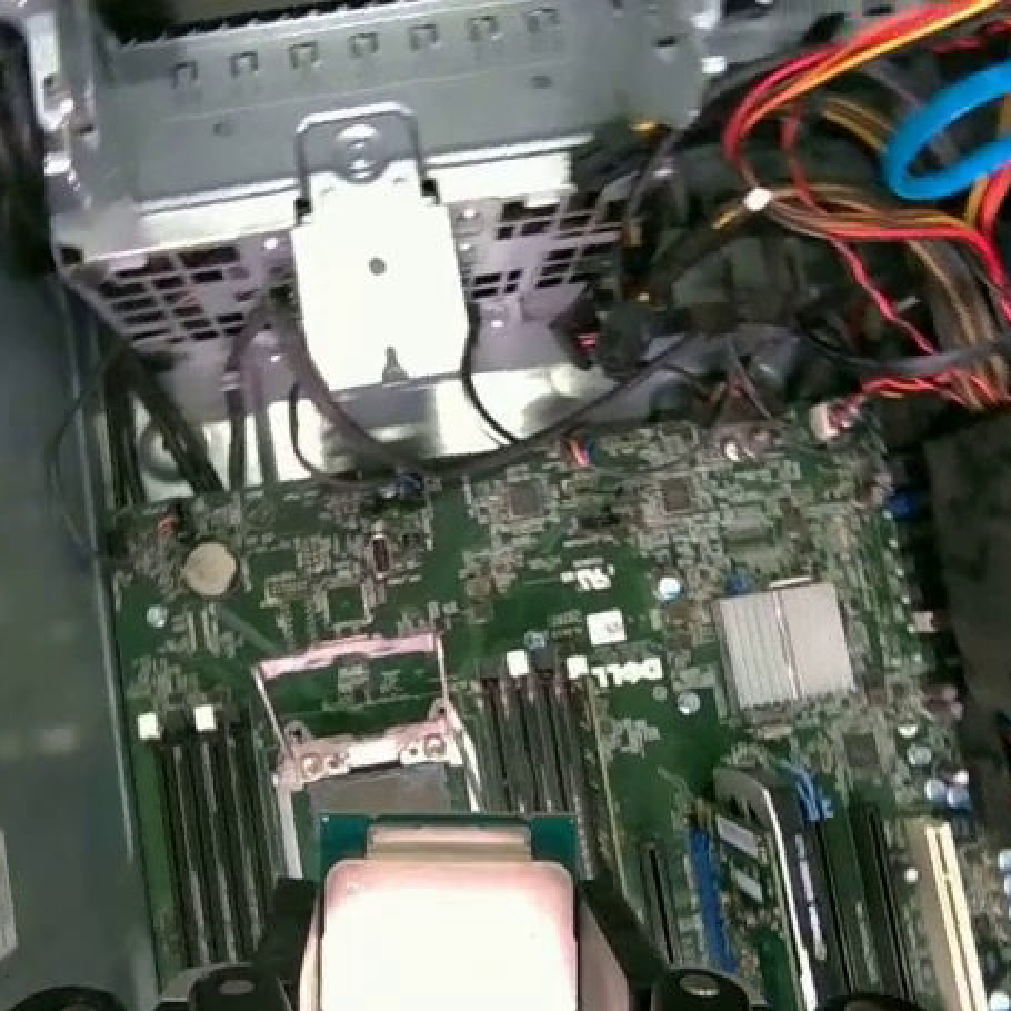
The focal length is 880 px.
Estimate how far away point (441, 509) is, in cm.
34.0
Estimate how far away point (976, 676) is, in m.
0.300
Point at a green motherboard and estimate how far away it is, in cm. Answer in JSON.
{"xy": [658, 643], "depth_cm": 33.4}
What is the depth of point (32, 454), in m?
0.286
